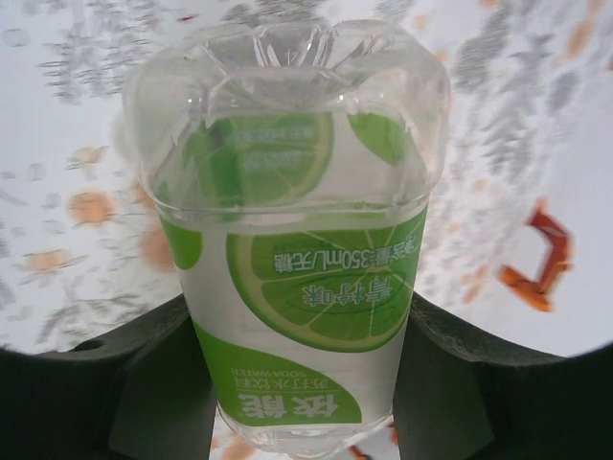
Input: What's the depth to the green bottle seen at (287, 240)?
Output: 68 mm
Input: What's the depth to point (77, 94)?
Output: 177 mm
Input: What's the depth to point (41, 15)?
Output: 158 mm
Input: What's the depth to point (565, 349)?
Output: 592 mm
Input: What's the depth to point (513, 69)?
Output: 377 mm
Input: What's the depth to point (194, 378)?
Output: 96 mm
